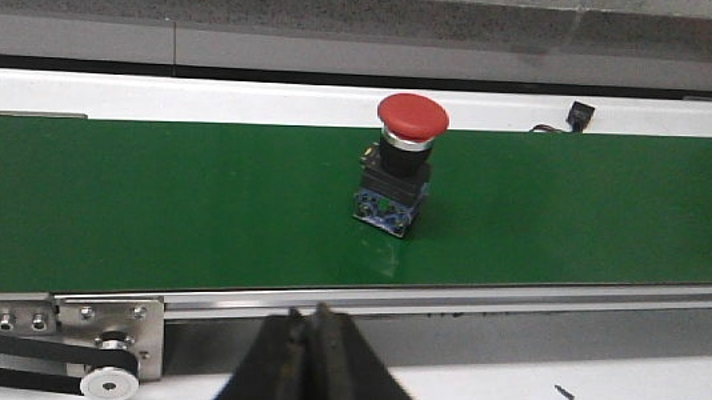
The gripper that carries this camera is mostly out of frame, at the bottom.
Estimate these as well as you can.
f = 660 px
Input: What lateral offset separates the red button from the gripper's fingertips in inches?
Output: 2.5 inches right.
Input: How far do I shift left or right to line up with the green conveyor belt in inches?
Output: 5.7 inches left.
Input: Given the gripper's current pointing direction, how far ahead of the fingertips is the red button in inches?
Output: Around 10.0 inches.
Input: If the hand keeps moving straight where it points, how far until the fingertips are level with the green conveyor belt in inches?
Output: Around 9.8 inches.
